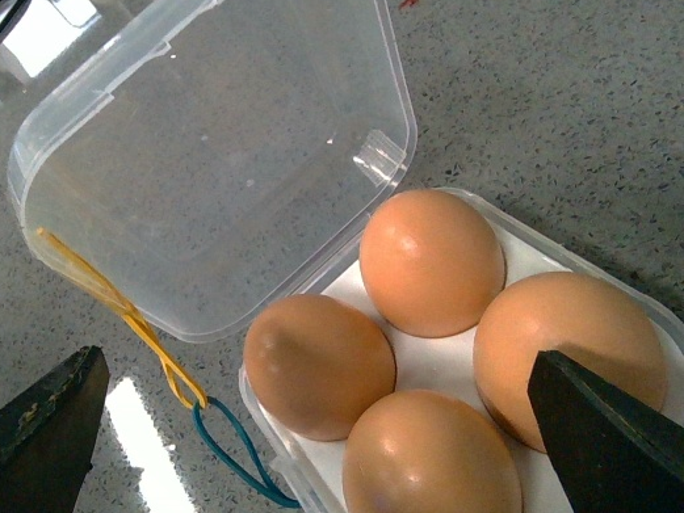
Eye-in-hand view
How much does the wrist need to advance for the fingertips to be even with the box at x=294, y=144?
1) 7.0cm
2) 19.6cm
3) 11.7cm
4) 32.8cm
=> 2
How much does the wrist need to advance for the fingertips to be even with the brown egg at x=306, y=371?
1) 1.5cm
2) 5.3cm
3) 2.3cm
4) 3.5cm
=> 4
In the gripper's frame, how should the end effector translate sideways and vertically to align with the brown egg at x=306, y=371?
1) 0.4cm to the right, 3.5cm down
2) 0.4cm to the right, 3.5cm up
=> 1
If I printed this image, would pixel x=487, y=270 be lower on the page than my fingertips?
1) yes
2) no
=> 2
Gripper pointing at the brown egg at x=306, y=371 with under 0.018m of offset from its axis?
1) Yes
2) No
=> 2
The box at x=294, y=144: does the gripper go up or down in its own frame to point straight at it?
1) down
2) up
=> 1
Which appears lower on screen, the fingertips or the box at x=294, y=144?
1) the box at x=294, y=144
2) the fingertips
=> 2
